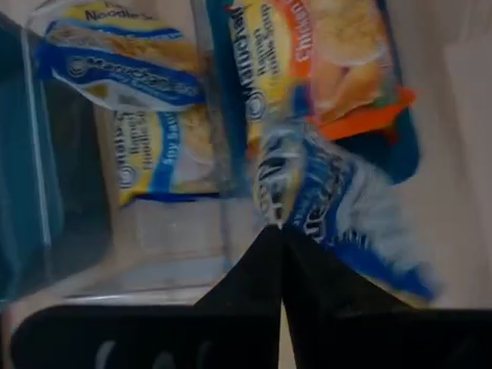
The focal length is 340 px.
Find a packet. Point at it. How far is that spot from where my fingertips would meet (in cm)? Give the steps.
Where the fingertips would meet: pixel (285, 243), depth ~ 11.0 cm
Packet: pixel (165, 164), depth ~ 30.4 cm
Ahead = object depth - fingertip depth = 30.4 - 11.0 = 19.4 cm
Right of the fingertips ~ -9.0 cm
Down from the fingertips ~ -3.8 cm
Straight-line distance = sqrt(ahead**2 + right**2 + down**2) = sqrt(19.4**2 + (-9.0)**2 + (-3.8)**2) = 21.7 cm
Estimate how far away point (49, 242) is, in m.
0.270
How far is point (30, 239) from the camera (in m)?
0.384
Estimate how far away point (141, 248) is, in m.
0.346
